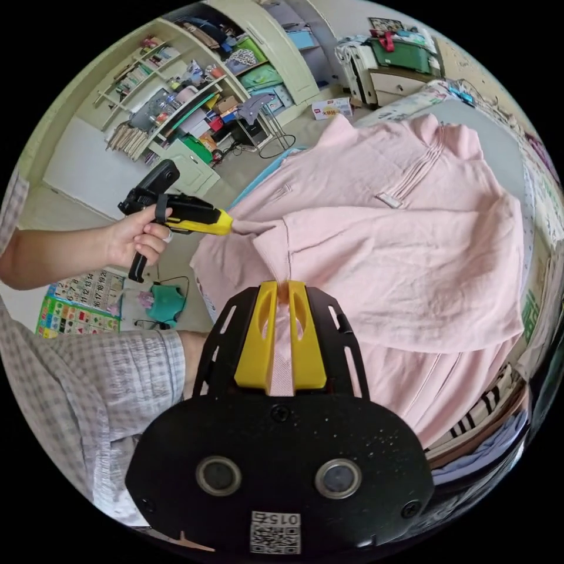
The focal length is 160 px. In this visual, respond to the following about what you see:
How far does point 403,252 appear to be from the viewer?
7.03 inches

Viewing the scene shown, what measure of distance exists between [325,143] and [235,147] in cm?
187.3

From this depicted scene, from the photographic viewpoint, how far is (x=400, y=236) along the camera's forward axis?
18.3 cm

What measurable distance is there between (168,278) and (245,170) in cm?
121.4

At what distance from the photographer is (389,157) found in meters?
0.23

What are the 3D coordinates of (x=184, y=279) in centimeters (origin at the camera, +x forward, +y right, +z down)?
(119.7, -76.8, -4.0)

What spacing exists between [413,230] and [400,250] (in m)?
0.04

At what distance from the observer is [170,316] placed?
1.05 metres

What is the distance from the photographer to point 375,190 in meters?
0.23

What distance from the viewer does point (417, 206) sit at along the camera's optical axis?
7.45 inches

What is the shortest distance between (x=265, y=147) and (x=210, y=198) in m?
0.72

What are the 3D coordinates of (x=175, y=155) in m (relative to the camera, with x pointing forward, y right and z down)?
(1.009, -0.932, -1.149)

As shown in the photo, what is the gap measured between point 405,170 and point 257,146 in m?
1.52

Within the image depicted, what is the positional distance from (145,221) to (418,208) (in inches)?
15.79

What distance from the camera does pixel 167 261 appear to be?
1442mm

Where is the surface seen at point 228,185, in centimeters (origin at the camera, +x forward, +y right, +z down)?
(129.1, -46.4, -89.2)

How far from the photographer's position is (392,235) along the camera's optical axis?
0.613 feet

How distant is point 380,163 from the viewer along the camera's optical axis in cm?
23.6
